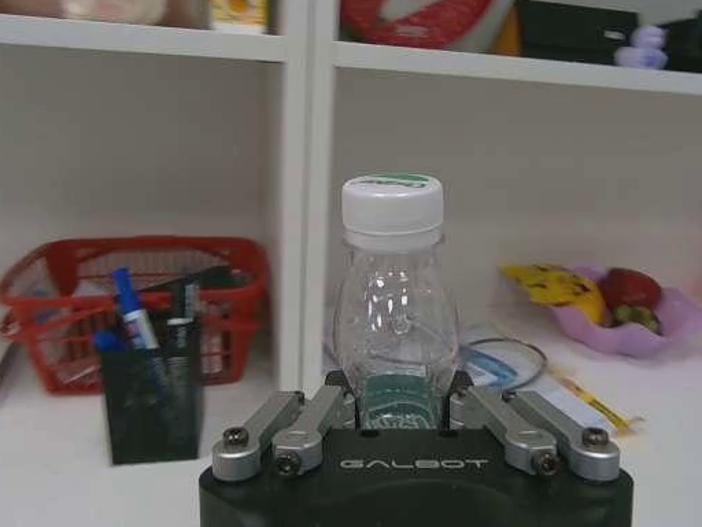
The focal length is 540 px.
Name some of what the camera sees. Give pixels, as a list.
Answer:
- clear bottle [394,290]

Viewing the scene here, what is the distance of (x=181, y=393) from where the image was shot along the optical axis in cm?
44.2

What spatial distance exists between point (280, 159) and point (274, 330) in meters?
0.180

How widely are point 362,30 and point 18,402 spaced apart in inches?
20.05

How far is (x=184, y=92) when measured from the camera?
61.6 centimetres

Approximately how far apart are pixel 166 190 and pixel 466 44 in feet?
1.304

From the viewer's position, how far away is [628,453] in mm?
497

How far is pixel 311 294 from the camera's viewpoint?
47.6cm

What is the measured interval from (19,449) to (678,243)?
925 mm

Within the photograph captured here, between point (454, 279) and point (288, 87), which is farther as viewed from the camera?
point (454, 279)

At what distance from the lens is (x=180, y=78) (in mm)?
609

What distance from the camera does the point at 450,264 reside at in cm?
76.9

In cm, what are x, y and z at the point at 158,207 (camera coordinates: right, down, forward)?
(-23.3, -6.8, 65.5)

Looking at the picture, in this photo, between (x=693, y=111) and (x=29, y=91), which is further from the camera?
(x=693, y=111)

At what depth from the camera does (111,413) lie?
44.0 cm

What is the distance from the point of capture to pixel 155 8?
1.375ft

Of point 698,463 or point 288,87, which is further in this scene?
point 698,463

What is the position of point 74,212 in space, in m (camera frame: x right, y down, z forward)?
(-0.324, -0.061, 0.636)
